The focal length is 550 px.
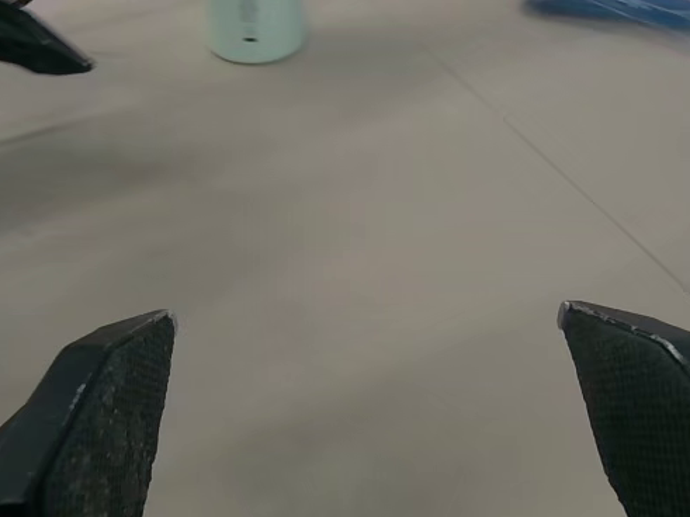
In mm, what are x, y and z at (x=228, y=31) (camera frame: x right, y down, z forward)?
(-86, -168, 410)

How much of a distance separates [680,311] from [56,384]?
0.987 ft

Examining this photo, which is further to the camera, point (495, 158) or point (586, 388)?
point (495, 158)

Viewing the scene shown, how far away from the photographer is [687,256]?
0.310m

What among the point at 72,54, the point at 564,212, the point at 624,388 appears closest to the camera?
the point at 624,388

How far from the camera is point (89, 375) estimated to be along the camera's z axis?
0.068 meters

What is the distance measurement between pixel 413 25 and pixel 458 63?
63 mm

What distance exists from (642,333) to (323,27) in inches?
17.16

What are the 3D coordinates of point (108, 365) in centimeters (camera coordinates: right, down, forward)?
(-3.1, 1.4, 7.2)

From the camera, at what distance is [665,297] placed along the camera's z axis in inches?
11.46

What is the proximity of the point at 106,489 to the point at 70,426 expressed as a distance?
0.012 meters

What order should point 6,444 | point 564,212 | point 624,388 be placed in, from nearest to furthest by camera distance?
point 6,444 → point 624,388 → point 564,212

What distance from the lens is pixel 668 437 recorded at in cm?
7.1

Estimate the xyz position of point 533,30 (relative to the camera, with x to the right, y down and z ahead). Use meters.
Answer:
(0.157, -0.190, 0.468)

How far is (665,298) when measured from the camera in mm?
290

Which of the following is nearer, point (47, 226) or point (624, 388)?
point (624, 388)

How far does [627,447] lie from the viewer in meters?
0.080

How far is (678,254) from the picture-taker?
0.311 metres

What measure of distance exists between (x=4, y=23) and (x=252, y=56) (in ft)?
0.602

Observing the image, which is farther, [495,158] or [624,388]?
[495,158]

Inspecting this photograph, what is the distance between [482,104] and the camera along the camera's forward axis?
399mm

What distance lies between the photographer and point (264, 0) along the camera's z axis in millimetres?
394

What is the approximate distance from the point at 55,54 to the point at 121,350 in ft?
0.839
